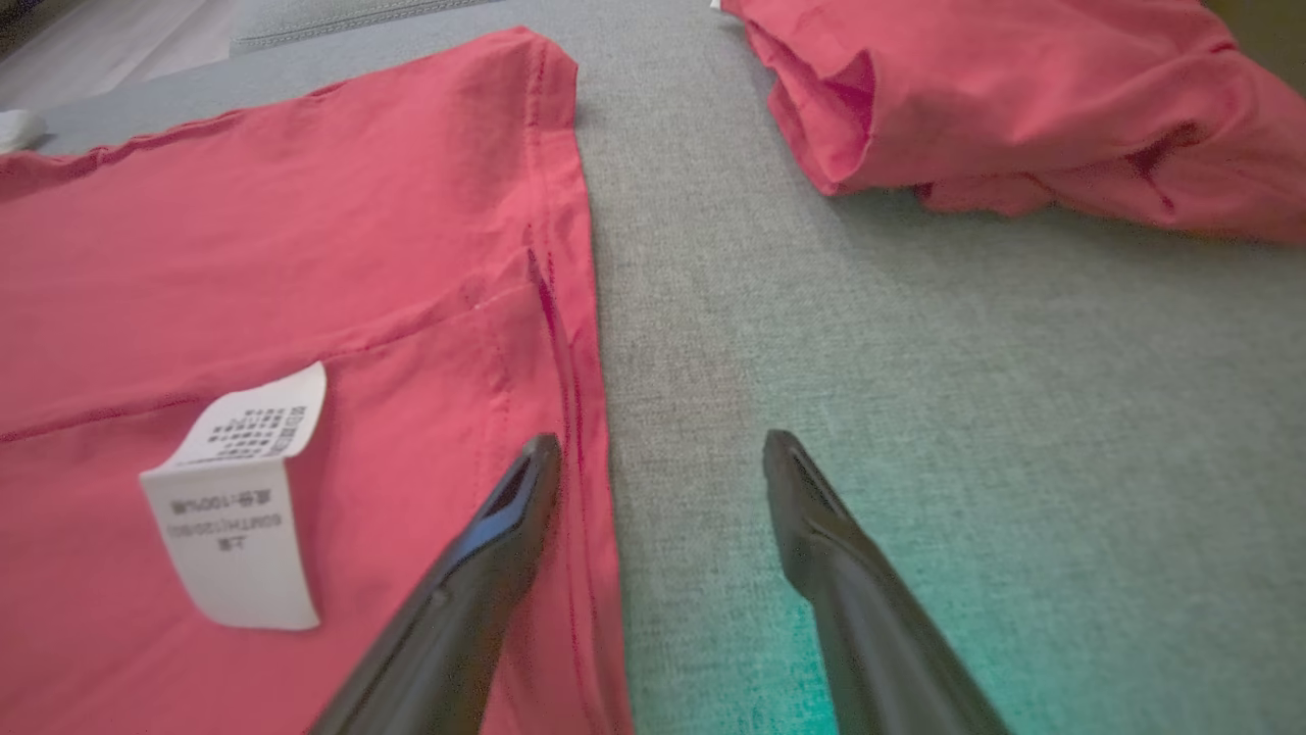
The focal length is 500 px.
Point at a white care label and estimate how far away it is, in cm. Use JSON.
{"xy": [219, 486], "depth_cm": 9.1}
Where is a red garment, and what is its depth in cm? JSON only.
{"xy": [292, 233], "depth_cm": 15.0}
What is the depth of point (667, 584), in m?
0.100
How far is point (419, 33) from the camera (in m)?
0.243
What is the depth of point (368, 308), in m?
0.131
